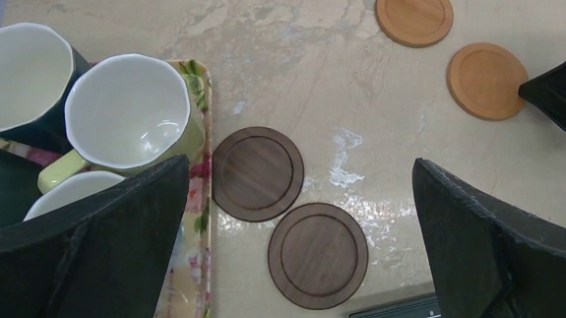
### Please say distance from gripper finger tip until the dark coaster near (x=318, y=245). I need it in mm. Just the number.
221

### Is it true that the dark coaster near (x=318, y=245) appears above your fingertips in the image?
no

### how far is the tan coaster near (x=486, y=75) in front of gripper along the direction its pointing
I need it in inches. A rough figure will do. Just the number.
9

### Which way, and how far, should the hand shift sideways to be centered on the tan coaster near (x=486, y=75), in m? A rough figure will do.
0.19 to the right

